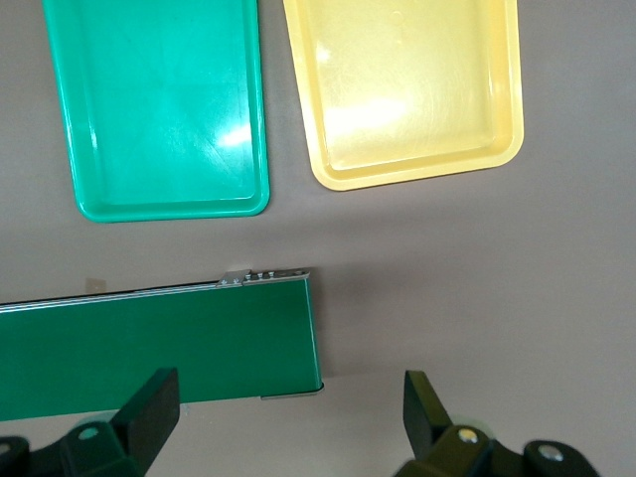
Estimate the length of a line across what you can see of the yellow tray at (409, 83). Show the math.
True size ≈ 26.7 cm
Edge pixels: (300, 95), (520, 83)
Size in the image = √((520 − 300)² + (95 − 83)²) = 220 px
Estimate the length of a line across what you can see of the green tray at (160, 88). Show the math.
True size ≈ 25.0 cm
Edge pixels: (63, 113), (261, 100)
Size in the image = √((261 − 63)² + (113 − 100)²) = 198 px
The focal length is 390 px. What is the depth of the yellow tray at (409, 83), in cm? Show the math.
Distance from the camera = focal length × true size ÷ size in the image = 390 × 26.7 ÷ 220 = 47.3 cm
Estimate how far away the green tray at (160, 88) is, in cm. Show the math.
Distance from the camera = focal length × true size ÷ size in the image = 390 × 25.0 ÷ 198 = 49.2 cm
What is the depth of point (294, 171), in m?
0.510
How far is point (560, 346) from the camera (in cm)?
55.2
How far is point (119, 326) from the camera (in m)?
0.481
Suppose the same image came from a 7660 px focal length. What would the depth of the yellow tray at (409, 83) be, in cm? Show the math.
Distance from the camera = focal length × true size ÷ size in the image = 7660 × 26.7 ÷ 220 = 929.6 cm
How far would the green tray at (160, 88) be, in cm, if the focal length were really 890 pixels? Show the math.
Distance from the camera = focal length × true size ÷ size in the image = 890 × 25.0 ÷ 198 = 112.4 cm
